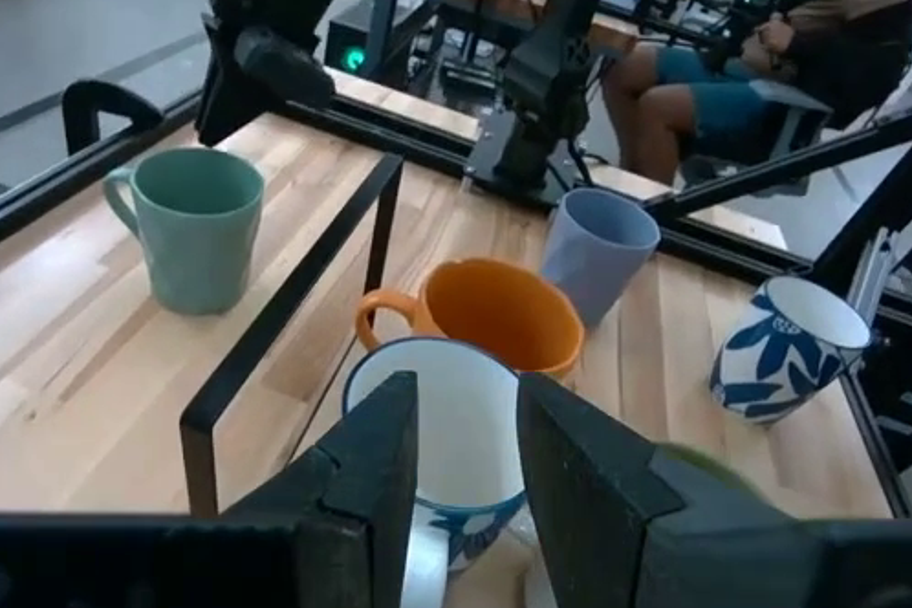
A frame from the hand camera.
### If a loop walks image rows from top to bottom, which of the blue-grey mug at (191, 217) or the patterned mug at (803, 336) does it hit first?
the blue-grey mug

### In a photo editor, should I drag the blue-grey mug at (191, 217) left or right to bring it horizontally closer to the patterned mug at (803, 336)?
right

### If the patterned mug at (803, 336) is struck on the side facing toward the orange mug at (488, 306), which way does it get knocked from the camera's view, right or left?
right

### If we want the blue-grey mug at (191, 217) and the handle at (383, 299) less likely to touch, which way should the handle be nudged sideways in the picture, right or left?
right

